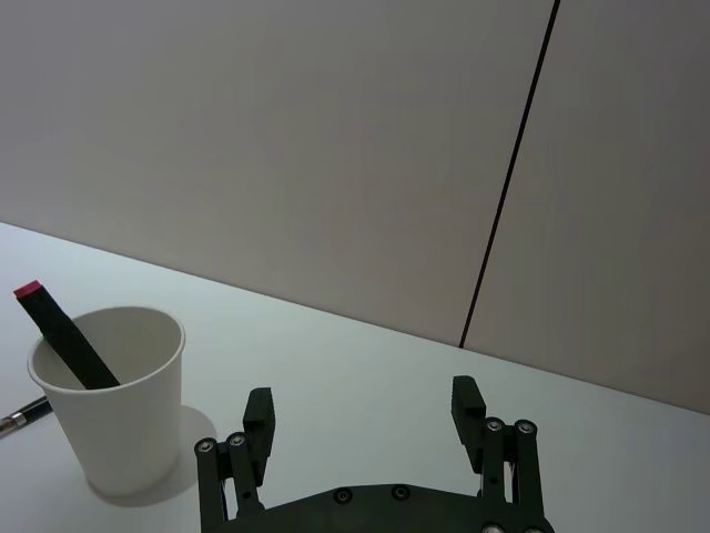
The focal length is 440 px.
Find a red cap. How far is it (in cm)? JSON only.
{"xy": [28, 289], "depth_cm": 26.6}
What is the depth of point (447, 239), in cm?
44.4
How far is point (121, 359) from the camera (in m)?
0.319
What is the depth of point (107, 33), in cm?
45.8
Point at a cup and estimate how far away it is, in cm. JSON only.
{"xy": [112, 405], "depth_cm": 25.1}
